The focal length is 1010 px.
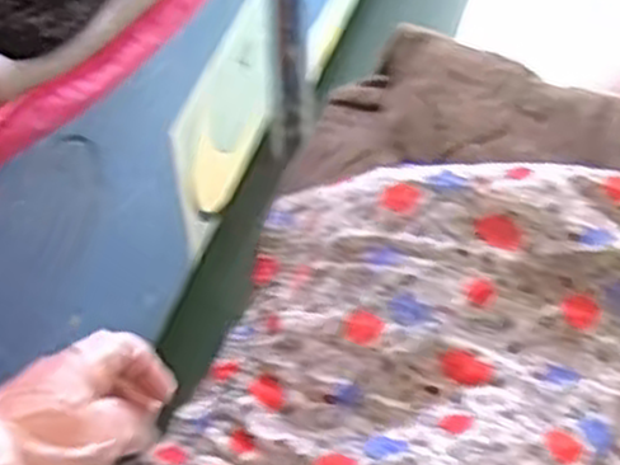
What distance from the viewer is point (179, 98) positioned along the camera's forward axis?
2.911 feet

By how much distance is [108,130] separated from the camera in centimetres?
76.9

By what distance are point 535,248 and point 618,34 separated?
3.066 feet

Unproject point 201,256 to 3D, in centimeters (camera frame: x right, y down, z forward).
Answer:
(-11.5, 2.5, 106.3)

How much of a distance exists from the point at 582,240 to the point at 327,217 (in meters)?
0.140

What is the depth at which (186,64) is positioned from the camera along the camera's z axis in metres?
0.879

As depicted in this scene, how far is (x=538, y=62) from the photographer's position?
1.394 meters

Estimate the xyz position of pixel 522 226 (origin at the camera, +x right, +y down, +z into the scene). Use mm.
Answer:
(117, -3, 595)

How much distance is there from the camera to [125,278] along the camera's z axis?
0.899 meters

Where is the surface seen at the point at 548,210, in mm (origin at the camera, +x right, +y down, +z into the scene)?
(130, -12, 594)

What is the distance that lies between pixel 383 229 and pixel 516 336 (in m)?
0.092

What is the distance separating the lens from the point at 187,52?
0.873 meters

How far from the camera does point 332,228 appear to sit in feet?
1.943

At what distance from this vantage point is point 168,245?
0.974 m

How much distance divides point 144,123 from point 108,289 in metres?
0.153

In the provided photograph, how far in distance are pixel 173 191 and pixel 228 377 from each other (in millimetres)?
408

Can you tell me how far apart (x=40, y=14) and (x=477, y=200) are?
0.937 feet

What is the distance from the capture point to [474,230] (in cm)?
58.9
